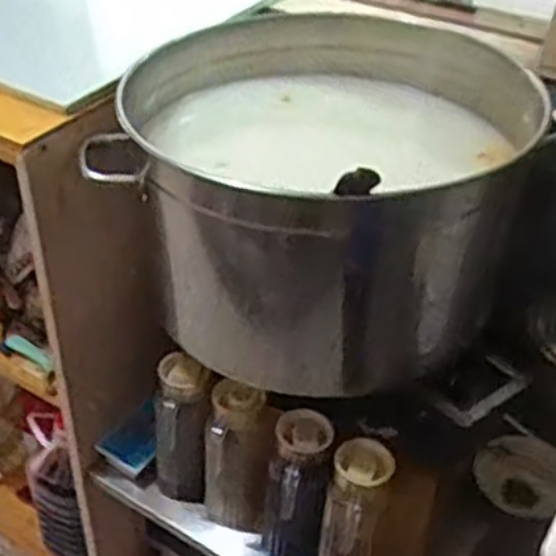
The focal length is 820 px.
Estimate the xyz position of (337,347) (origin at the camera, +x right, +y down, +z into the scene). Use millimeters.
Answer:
(78, 93, 1091)

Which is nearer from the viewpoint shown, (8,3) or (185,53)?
(185,53)

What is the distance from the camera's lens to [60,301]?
1.08 metres

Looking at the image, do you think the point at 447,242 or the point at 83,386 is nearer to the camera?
the point at 447,242

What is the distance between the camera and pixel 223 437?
111.8cm

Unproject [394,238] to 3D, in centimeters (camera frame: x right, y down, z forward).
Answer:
(13.4, -4.6, 95.9)

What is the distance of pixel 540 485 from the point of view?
4.010ft

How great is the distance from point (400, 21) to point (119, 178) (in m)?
0.49

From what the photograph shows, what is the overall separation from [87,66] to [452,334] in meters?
0.89

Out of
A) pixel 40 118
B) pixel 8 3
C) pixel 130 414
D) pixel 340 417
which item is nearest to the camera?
pixel 40 118

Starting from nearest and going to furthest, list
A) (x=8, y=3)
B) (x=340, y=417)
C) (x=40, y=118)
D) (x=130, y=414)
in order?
1. (x=40, y=118)
2. (x=340, y=417)
3. (x=130, y=414)
4. (x=8, y=3)

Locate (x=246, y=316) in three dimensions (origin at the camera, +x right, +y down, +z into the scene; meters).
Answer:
(-0.041, 0.049, 1.050)

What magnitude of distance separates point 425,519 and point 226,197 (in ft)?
1.75

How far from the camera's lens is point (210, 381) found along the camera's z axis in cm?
106.8

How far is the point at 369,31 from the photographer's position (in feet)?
3.87

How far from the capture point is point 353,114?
1152 mm

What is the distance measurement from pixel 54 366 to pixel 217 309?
27.7 centimetres

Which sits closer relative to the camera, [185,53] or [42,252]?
[42,252]

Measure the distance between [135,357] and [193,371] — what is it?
95mm

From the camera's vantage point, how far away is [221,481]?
1.16 metres

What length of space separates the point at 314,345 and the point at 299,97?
1.128ft

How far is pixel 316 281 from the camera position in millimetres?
1014

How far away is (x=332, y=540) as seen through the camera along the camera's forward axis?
1.08 meters
